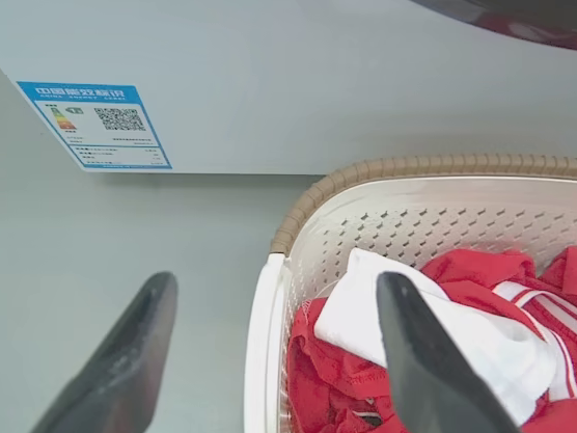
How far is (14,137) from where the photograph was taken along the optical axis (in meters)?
0.430

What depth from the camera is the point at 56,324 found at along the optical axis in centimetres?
37.4

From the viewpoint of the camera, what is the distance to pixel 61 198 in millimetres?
414

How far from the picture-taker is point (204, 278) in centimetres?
38.9

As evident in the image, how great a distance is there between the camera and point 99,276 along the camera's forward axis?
0.392m

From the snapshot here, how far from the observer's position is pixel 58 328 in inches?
14.70

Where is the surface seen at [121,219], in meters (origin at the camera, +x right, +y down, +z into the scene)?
(-0.136, 0.003, 0.411)

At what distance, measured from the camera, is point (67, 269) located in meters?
0.392

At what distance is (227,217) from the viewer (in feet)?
1.351

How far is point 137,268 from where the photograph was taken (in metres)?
0.395
